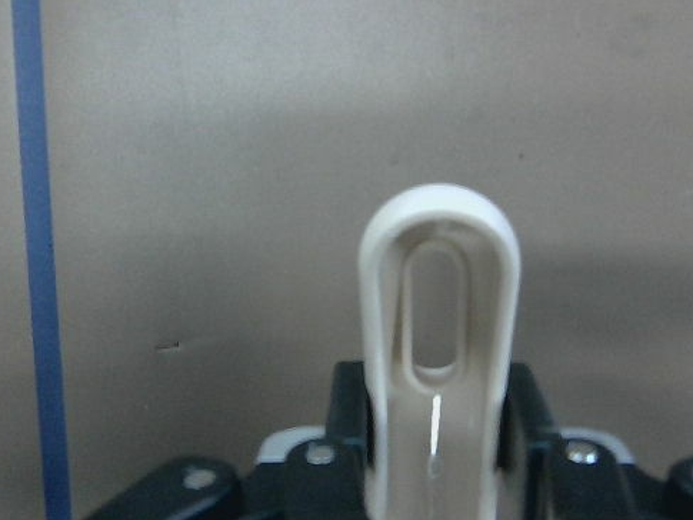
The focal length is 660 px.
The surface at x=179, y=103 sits 22.9 centimetres from the camera.
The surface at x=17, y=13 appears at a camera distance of 23.3 centimetres.
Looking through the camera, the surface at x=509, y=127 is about 21.6 centimetres away.
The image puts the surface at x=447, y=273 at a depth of 22.5 centimetres.
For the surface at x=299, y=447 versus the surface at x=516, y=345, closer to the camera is the surface at x=299, y=447.
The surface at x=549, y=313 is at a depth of 22.0 centimetres.
